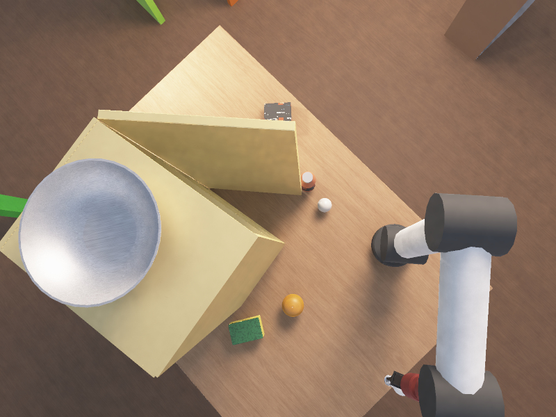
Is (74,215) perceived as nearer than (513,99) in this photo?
Yes

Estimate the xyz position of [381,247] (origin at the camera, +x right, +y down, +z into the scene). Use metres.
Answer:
(0.284, 0.106, 1.002)

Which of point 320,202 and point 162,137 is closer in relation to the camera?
point 162,137

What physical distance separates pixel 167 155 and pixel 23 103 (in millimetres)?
2065

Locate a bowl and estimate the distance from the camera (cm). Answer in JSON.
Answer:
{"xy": [90, 233], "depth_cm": 52.1}

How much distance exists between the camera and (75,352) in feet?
6.688

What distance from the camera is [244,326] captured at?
1.067 metres

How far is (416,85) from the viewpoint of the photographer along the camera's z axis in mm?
2052

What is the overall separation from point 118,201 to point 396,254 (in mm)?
678

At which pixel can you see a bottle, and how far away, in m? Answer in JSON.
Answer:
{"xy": [308, 181], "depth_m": 1.026}

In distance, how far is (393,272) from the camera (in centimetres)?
109.0

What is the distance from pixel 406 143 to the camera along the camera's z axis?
2.021 meters

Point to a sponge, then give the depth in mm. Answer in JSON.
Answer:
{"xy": [246, 330], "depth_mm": 1065}

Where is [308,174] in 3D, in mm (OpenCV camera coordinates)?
(87, -95, 1028)

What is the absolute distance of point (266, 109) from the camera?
45.26 inches

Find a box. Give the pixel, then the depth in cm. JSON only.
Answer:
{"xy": [278, 111], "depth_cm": 114.6}

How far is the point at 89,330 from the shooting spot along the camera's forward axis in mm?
2046

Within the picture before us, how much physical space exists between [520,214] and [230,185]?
166.5cm

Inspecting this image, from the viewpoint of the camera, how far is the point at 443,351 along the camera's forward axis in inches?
23.50

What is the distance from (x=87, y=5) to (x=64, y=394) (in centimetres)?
231.1
